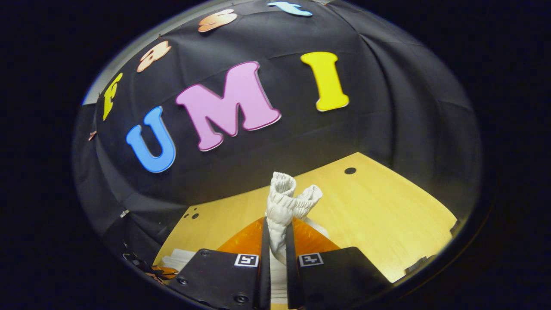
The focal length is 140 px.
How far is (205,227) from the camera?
55.9 centimetres

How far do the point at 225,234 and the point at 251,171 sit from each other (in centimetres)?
34.8

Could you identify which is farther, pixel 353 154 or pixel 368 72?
pixel 353 154

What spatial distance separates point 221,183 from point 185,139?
0.994 feet

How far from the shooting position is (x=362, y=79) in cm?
43.2

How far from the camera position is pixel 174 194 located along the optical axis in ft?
2.099

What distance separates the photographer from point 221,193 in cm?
68.6

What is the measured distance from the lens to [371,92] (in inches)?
18.38

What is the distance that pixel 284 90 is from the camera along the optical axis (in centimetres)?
45.3

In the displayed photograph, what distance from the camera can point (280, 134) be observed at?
55.5 cm

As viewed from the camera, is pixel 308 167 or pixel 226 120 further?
pixel 308 167

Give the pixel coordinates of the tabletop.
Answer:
(387, 219)

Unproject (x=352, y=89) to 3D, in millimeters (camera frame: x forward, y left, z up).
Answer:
(469, -335, 343)

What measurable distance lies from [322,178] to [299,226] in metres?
0.521

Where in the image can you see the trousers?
(284, 198)

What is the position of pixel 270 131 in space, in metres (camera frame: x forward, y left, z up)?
(0.541, 0.021, 0.122)

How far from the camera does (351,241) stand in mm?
254

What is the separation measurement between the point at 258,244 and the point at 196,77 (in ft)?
1.865

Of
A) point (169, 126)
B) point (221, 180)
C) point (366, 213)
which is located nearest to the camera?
point (366, 213)
